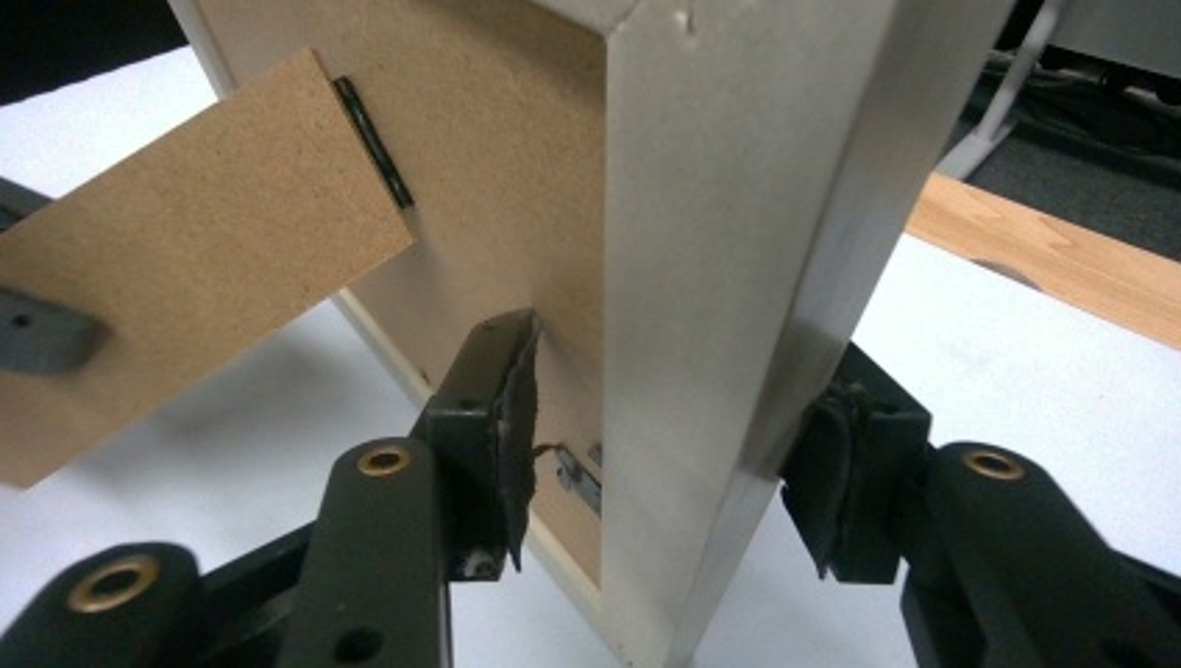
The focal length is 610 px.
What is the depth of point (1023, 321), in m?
0.266
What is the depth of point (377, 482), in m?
0.065
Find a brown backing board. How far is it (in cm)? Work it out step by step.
Location: (240, 218)
Opposite edges: (103, 176), (219, 366)
Apparent size = √((219 - 103)² + (366 - 176)²) = 223 px
Actual size ≈ 5.1 cm
Distance from the camera = focal length · actual size / apparent size = 610 · 5.1 / 223 = 14.0 cm
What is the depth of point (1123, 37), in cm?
123.8
